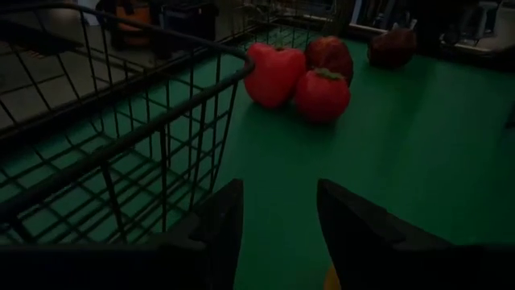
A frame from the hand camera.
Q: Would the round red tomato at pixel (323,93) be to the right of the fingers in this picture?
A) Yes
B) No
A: A
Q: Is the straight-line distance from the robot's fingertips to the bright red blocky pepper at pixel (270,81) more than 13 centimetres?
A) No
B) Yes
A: B
